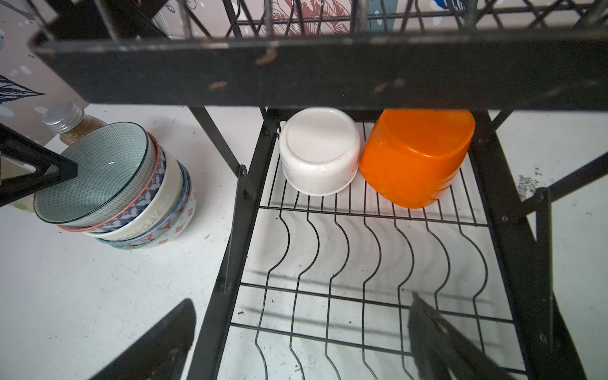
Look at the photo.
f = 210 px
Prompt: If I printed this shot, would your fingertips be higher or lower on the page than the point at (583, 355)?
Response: Higher.

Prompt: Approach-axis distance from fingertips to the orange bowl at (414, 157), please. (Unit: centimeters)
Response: 13.7

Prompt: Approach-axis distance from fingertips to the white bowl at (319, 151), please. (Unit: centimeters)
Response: 17.9

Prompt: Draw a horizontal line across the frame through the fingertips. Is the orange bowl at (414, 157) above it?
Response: Yes.

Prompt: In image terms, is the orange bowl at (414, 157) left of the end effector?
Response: No.

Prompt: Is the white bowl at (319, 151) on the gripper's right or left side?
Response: right

